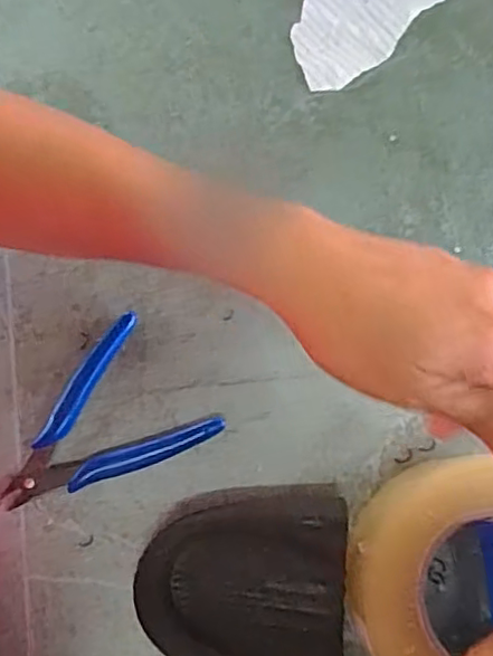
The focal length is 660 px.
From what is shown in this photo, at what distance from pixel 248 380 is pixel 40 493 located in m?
0.13

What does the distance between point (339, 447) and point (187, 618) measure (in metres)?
0.12

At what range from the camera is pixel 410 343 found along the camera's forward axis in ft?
0.74

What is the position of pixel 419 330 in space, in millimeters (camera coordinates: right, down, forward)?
(59, 1, 226)

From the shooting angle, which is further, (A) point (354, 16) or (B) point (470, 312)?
(A) point (354, 16)

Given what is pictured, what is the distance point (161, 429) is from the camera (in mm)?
373

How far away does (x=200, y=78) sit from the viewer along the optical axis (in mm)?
422

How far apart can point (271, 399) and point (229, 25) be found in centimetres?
24.4

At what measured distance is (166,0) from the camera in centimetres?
43.2

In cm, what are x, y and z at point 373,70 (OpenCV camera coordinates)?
(8.2, -16.5, 42.6)

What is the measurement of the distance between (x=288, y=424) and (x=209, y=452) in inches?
1.87

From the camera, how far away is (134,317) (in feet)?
1.24

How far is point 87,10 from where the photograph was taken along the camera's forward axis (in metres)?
0.43

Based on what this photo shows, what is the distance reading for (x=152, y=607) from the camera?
0.34 meters

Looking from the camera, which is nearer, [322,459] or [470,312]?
[470,312]

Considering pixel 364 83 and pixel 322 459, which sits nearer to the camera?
pixel 322 459

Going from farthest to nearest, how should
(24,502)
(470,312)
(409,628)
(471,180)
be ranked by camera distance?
(471,180) > (24,502) > (409,628) > (470,312)

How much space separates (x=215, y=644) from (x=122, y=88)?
1.082 ft

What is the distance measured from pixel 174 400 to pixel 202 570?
0.09 m

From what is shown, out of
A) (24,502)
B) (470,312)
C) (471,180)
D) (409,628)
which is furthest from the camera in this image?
(471,180)

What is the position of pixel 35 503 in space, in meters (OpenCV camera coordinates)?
(-0.116, 0.097, 0.360)

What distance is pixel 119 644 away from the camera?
1.142 ft

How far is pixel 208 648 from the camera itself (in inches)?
12.94
